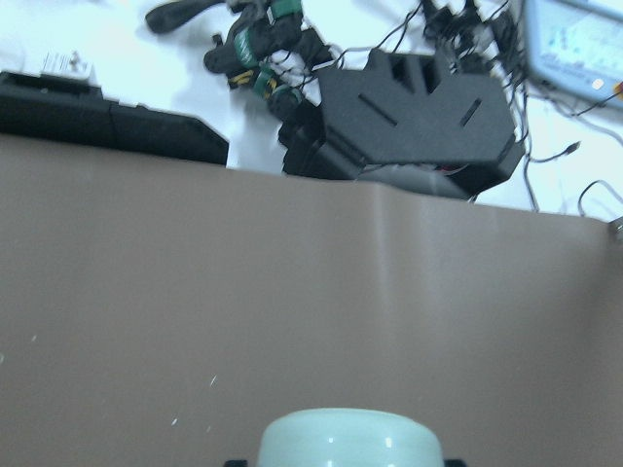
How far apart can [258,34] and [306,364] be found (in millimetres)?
382

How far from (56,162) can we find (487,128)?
46.4 cm

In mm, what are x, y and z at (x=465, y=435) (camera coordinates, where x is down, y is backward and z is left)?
(186, -421, -143)

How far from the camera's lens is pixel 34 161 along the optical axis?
41.1 centimetres

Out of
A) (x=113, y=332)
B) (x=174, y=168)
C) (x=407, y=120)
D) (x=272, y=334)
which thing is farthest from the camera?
(x=407, y=120)

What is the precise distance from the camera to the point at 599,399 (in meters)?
0.469

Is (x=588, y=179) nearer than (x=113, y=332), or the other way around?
(x=113, y=332)

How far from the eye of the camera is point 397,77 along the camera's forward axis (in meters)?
0.543

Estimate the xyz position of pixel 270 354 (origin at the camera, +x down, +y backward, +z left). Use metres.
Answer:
(0.106, -0.405, 0.037)

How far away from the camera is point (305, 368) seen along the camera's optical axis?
1.340ft

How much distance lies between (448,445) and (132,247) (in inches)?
13.35

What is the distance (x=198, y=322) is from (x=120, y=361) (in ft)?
0.226

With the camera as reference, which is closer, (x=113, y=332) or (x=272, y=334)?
(x=113, y=332)

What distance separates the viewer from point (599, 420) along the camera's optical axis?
46.0 centimetres

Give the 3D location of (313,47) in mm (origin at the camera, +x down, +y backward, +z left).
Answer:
(-268, -642, -3)

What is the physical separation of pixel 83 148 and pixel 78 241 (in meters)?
0.094

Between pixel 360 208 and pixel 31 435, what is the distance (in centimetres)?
34.7

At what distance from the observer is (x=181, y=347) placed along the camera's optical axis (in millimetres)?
389

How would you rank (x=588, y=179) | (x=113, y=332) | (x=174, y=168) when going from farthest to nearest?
(x=588, y=179) > (x=174, y=168) > (x=113, y=332)

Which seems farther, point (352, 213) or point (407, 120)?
point (407, 120)

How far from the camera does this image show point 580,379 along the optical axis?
47.2 cm

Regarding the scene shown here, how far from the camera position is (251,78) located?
58.3 centimetres

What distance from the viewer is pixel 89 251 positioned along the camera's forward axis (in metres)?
0.397
